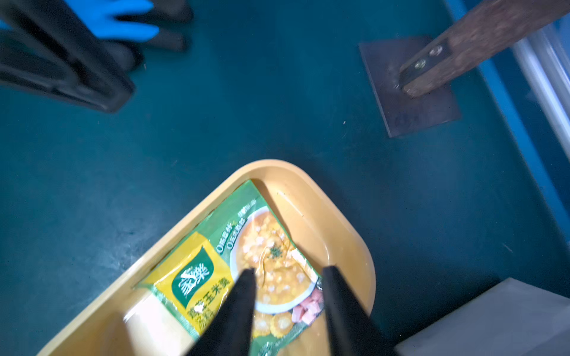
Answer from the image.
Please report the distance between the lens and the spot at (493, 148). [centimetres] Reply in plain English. The spot at (493, 148) has a depth from the camera of 34.4 cm.
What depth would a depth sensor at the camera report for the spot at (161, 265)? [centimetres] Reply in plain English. The estimated depth of the spot at (161, 265) from the camera is 18.0 cm.
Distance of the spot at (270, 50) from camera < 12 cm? No.
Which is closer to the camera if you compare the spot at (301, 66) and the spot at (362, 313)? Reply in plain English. Out of the spot at (301, 66) and the spot at (362, 313), closest to the camera is the spot at (362, 313).
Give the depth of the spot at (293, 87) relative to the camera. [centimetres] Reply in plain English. Relative to the camera, the spot at (293, 87) sits at a depth of 27.5 cm.
